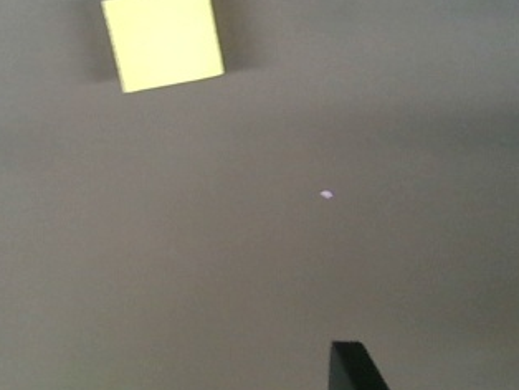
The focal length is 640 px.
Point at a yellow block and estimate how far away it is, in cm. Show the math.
Location: (161, 22)
Opposite edges: (112, 42), (213, 23)
Apparent size = √((213 − 112)² + (42 − 23)²) = 103 px
Real size ≈ 6.3 cm
Distance from the camera = focal length × real size ÷ apparent size = 640 × 6.3 ÷ 103 = 39.1 cm
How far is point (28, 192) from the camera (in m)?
0.502
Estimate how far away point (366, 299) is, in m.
0.528
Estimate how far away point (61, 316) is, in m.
0.540
